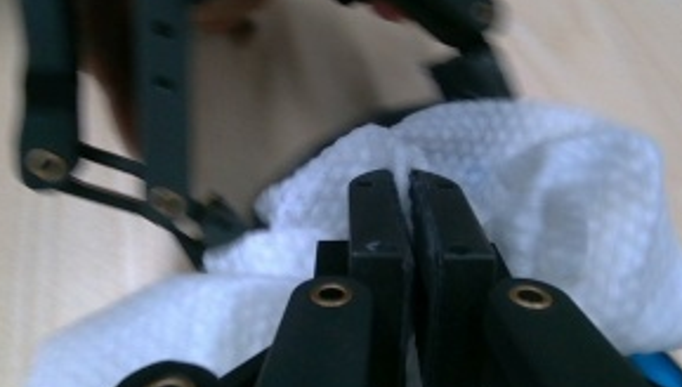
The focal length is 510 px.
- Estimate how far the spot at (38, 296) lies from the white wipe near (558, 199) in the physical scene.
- roughly 133 mm
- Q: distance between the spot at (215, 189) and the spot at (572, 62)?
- Just about 134 mm.
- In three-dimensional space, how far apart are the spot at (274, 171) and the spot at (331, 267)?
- Approximately 84 mm.
